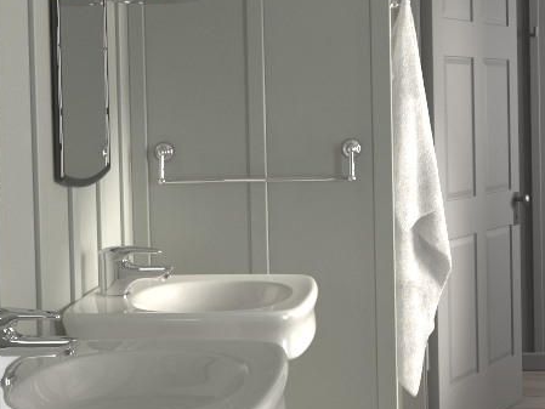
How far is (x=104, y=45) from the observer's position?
278 cm

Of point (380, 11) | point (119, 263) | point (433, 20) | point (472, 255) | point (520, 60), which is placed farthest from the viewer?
point (520, 60)

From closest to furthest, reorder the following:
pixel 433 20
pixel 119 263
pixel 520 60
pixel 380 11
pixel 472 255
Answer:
pixel 119 263
pixel 380 11
pixel 433 20
pixel 472 255
pixel 520 60

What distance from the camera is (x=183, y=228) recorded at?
10.3 ft

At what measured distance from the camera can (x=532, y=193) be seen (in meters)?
5.32

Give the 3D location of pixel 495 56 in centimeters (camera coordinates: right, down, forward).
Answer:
(96, -64, 454)

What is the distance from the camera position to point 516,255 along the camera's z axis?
4767 millimetres

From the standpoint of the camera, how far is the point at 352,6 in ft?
9.98

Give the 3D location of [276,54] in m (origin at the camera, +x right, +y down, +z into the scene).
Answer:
(0.01, -0.43, 3.08)

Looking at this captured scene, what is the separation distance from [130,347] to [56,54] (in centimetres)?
72

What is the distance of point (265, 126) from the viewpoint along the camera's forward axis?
3090 mm

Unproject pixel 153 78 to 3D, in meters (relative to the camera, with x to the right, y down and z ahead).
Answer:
(-0.34, -0.37, 3.12)

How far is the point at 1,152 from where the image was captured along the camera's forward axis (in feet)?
6.76

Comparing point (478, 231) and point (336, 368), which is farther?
point (478, 231)

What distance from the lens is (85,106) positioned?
2.61m

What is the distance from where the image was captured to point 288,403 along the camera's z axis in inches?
125

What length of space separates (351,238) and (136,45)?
2.74ft

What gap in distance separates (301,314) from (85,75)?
31.1 inches

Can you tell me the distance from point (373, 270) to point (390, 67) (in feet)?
1.92

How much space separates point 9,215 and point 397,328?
1.46 meters

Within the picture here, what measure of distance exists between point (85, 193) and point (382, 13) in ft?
3.28

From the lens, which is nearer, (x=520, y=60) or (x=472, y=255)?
(x=472, y=255)

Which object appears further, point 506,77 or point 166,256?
point 506,77
